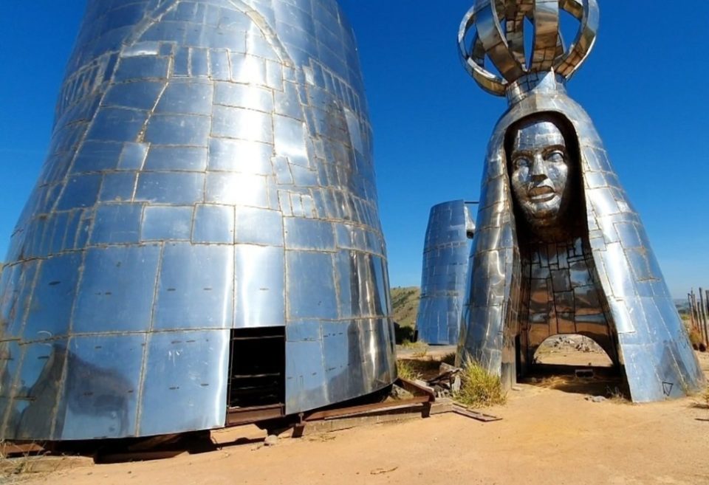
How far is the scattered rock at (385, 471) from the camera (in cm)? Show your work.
Edge pixels: (369, 472), (397, 469)
Actual size ≈ 33.7 cm
Size in the image = √((397 - 369)² + (472 - 469)²) = 28 px
Focal length ≈ 420 px
Depth = focal length × actual size / size in the image = 420 × 33.7 / 28 = 505.5 cm
